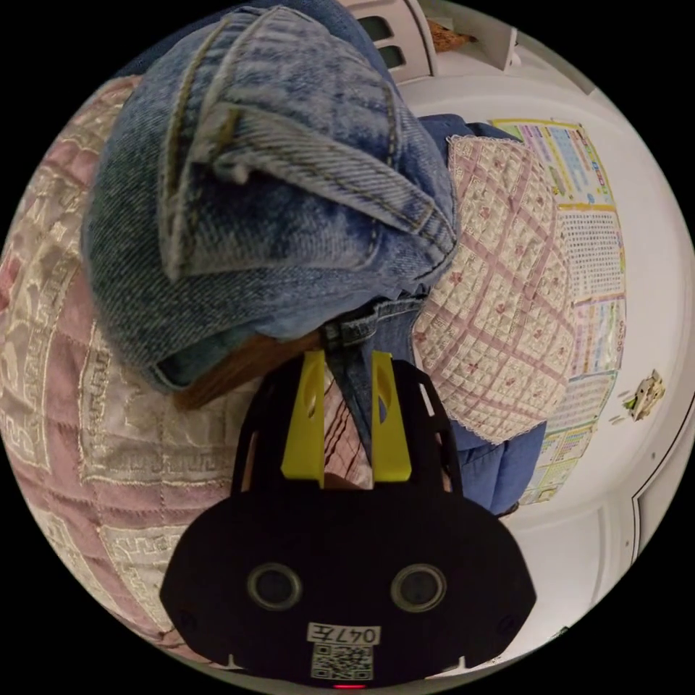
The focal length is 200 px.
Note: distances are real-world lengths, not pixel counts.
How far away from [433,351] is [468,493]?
1.24 meters

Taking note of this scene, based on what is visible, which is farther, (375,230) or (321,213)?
(375,230)

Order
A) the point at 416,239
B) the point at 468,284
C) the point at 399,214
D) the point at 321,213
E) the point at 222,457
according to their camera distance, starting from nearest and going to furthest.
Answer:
the point at 321,213 < the point at 399,214 < the point at 416,239 < the point at 222,457 < the point at 468,284

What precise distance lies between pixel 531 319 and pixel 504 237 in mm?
340

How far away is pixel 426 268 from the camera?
0.15 meters

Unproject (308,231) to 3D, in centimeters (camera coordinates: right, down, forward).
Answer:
(-1.5, -4.3, 6.3)

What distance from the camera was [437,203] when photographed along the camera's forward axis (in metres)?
0.10

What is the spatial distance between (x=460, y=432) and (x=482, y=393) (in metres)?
0.27

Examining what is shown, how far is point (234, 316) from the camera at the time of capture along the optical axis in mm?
84

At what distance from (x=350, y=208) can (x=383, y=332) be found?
0.36m

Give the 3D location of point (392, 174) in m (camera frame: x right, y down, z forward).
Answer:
(0.017, -0.073, 0.062)

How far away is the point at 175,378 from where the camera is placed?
0.10 meters

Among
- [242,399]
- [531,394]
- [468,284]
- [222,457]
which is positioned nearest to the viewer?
[222,457]

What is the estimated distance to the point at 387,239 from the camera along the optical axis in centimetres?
9.3

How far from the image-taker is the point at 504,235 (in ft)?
1.70

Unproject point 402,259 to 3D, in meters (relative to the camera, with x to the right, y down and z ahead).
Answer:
(0.032, -0.059, 0.117)

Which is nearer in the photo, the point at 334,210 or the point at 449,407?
the point at 334,210

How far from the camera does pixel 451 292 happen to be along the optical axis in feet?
1.97

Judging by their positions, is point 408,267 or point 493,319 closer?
point 408,267

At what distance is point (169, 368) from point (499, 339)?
87.3cm

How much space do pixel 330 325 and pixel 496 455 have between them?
144.1 centimetres

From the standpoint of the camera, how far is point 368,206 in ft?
0.23

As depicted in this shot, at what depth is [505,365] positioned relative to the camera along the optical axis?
2.265 feet
